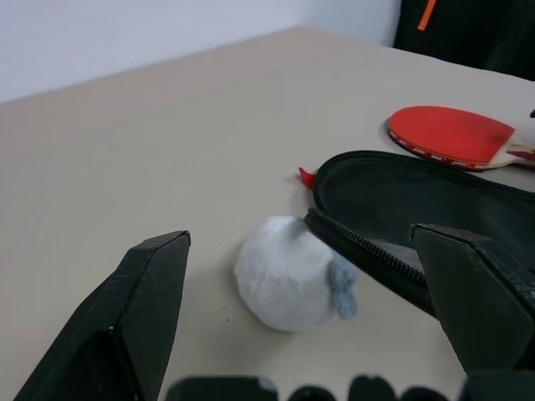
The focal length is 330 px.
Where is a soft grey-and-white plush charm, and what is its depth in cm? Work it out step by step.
Location: (296, 283)
Opposite edges: (246, 240), (333, 316)
Size in pixels = √((333 - 246)² + (316 - 240)²) = 116 px
Real size ≈ 6.4 cm
Distance from the camera = focal length × real size / size in pixels = 330 × 6.4 / 116 = 18.2 cm
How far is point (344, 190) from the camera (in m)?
0.31
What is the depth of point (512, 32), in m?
0.81
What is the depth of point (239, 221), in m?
0.29
